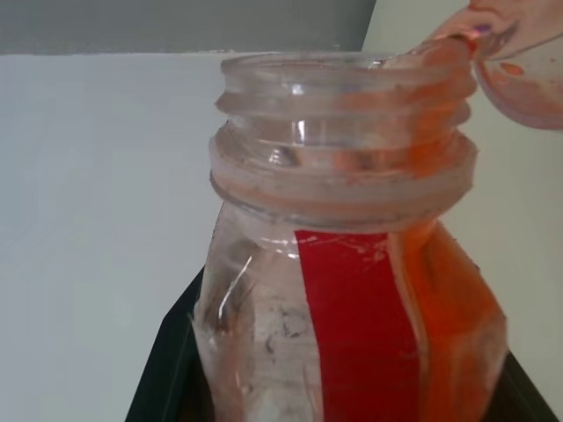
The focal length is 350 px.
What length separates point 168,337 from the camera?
0.217 ft

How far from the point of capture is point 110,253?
1.632 feet

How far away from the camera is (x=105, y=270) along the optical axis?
48.5 centimetres

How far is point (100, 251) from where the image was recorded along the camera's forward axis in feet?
1.629

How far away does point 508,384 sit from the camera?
0.222 feet
